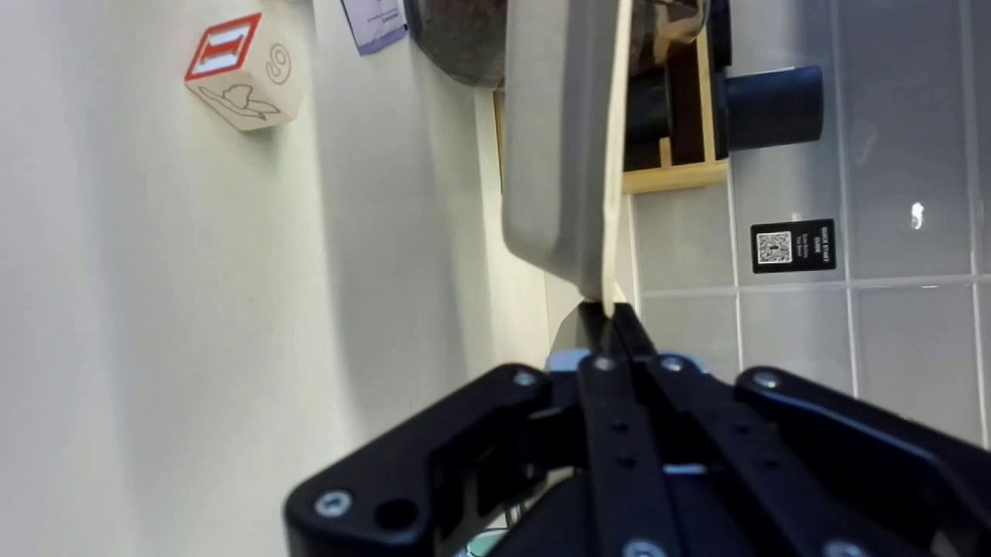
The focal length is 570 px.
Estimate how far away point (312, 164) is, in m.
0.28
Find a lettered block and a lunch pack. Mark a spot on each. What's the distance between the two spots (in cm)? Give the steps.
Lettered block: pixel (245, 74), depth: about 20.6 cm
Lunch pack: pixel (553, 155), depth: about 16.1 cm
Offset in the image plane: about 11.5 cm
Depth offset = 20.6 - 16.1 = 4.5 cm
Total distance = sqrt(offset in the image plane^2 + depth offset^2) = sqrt(11.5^2 + 4.5^2) = 12.3 cm
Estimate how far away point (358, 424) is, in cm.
29.8
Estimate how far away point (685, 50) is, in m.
0.47
